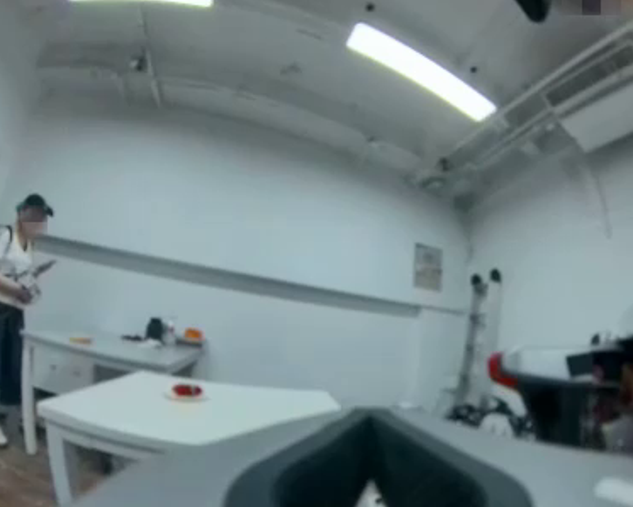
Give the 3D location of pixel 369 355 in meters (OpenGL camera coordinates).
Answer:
(0.525, -1.063, -2.491)

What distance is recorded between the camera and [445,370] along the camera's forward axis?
2597mm

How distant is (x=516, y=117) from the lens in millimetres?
2007

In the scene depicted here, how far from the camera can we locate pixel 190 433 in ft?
1.634

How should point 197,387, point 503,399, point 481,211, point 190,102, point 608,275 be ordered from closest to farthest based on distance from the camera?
point 197,387, point 608,275, point 503,399, point 190,102, point 481,211

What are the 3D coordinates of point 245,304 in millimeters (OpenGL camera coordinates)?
(-664, -458, -2353)

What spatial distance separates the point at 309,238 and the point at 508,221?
2325mm

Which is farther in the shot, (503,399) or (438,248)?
(438,248)

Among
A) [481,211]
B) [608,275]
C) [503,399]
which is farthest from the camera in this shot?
[481,211]

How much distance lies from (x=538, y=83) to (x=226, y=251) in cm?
297.1

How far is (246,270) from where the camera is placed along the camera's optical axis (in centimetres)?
233.8

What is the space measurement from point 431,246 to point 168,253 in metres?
2.799

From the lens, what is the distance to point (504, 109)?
5.530 ft

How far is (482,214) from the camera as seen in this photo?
2945 mm

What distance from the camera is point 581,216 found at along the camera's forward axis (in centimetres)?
163.3

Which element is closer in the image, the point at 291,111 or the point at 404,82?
the point at 404,82

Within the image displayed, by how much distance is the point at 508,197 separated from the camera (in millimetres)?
2567

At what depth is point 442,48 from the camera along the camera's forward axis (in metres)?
1.740

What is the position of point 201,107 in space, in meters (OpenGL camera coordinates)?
(-1.283, 1.573, -2.610)

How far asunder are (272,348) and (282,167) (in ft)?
5.943

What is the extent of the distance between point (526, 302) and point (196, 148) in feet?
12.228

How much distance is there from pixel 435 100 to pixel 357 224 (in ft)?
4.930

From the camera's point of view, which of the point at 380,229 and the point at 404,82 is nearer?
the point at 404,82
